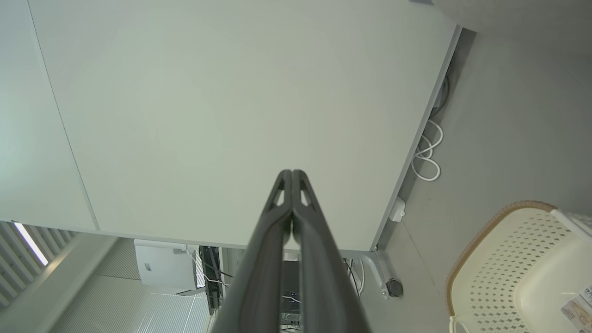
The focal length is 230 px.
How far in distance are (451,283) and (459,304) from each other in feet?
0.143

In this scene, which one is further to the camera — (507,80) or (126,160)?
(126,160)

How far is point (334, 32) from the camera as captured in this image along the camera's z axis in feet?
1.966

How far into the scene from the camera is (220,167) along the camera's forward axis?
798mm

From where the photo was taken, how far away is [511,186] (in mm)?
491

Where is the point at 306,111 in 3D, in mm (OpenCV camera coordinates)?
(39, -167, 703)

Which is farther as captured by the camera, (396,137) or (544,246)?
(396,137)

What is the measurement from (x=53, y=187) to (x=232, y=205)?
0.708 metres

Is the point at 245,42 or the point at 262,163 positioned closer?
the point at 245,42

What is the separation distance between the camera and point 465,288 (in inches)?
17.24

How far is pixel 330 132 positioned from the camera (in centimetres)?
73.7

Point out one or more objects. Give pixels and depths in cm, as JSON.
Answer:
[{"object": "basket", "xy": [508, 249], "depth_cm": 39.1}]

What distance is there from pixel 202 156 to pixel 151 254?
2.268 feet

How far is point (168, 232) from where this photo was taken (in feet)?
3.117

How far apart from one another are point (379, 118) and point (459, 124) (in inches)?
9.06

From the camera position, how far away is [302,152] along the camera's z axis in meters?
0.773

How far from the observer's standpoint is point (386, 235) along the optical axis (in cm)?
103.5

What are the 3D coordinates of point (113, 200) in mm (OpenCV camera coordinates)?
(-705, 137, 863)
